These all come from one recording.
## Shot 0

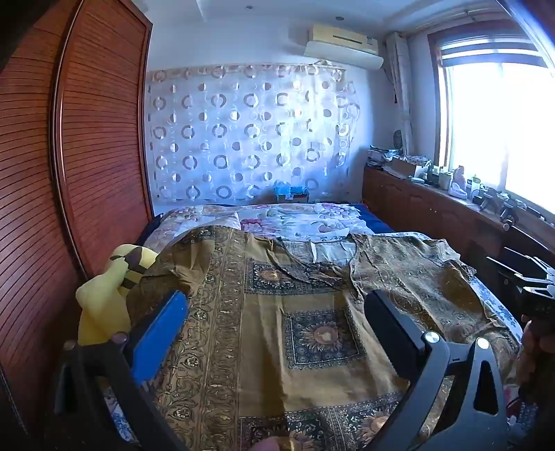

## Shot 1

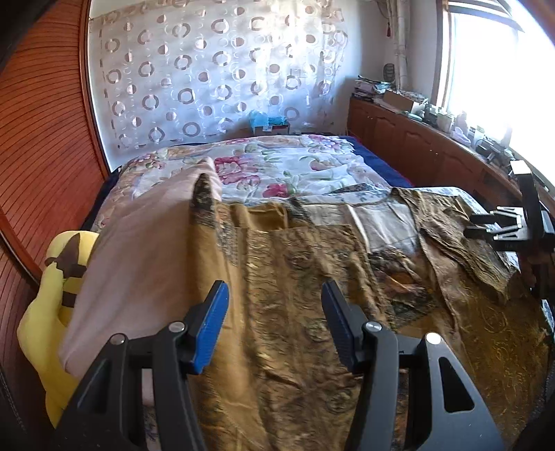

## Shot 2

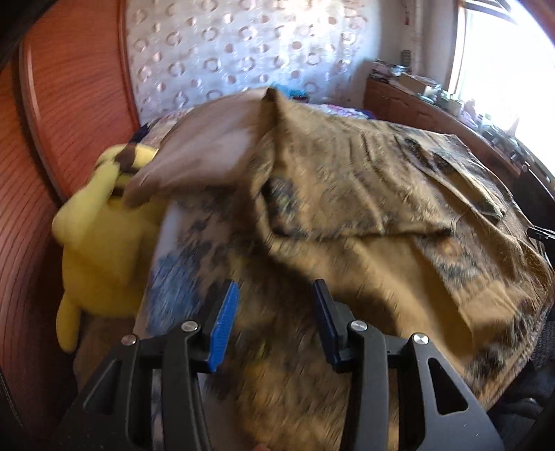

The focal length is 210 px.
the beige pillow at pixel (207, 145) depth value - 0.6ft
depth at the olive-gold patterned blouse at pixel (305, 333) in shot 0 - 0.8ft
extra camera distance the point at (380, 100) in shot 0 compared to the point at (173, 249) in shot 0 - 4.9ft
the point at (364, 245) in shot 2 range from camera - 0.5ft
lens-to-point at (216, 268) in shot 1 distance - 0.5ft
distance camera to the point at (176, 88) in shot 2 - 4.7ft
